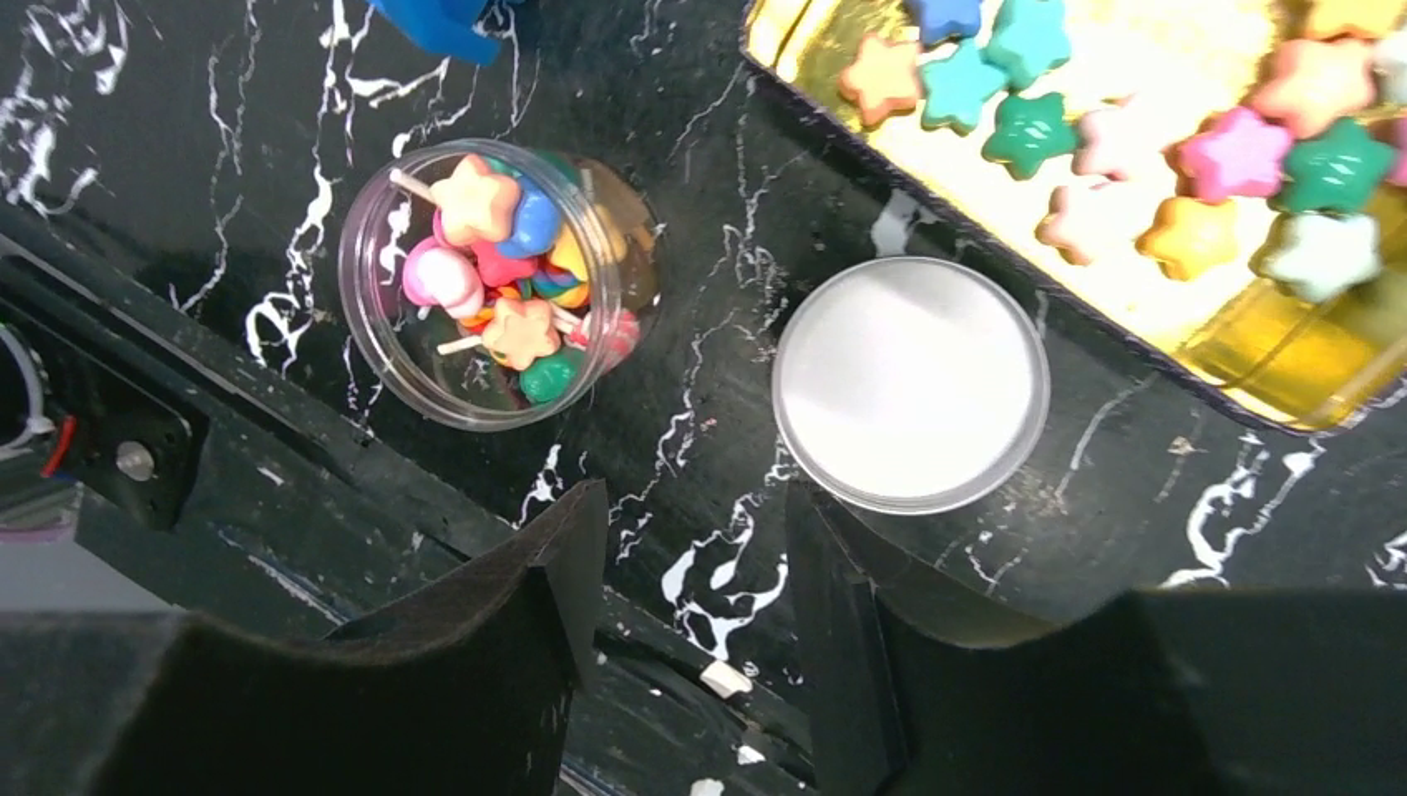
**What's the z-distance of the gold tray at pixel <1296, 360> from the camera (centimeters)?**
Roughly 19.5 cm.

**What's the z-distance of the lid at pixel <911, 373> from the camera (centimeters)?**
Roughly 23.5 cm.

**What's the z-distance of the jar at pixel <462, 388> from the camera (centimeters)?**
Roughly 23.5 cm.

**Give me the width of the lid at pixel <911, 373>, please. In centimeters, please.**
Maybe 8.7 cm.

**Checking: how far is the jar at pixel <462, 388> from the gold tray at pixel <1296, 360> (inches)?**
Roughly 9.6 in in a straight line.

